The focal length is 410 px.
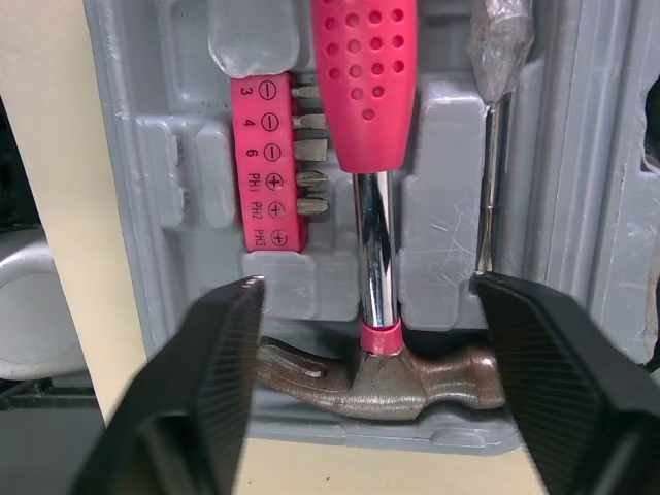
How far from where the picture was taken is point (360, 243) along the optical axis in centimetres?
11.2

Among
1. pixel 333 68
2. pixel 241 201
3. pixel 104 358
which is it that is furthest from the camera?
pixel 104 358

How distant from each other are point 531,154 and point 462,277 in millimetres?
36

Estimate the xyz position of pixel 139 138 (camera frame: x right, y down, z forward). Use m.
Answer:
(-0.052, -0.030, 0.110)

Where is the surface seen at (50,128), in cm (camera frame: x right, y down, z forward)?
(-9.4, -4.0, 13.4)

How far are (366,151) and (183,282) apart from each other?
0.072m

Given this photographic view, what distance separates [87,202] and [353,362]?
0.348 feet

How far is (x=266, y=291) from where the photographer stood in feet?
0.389

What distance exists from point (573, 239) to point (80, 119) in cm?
15.2

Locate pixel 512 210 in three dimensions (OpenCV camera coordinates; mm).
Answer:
(48, -10, 106)

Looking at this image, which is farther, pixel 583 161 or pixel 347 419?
pixel 347 419

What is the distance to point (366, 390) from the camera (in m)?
0.123

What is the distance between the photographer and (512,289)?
3.61 inches

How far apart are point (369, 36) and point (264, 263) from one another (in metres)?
0.064

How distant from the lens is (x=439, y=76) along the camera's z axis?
10.5 cm

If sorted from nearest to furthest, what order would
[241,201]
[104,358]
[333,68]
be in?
1. [333,68]
2. [241,201]
3. [104,358]

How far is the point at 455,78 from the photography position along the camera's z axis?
10.4 centimetres

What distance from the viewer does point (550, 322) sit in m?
0.071

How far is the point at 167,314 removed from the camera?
0.126 m

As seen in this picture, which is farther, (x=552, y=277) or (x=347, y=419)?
(x=347, y=419)

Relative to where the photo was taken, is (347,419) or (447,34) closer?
(447,34)

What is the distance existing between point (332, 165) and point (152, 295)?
0.067 meters

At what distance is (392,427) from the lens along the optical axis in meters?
0.125
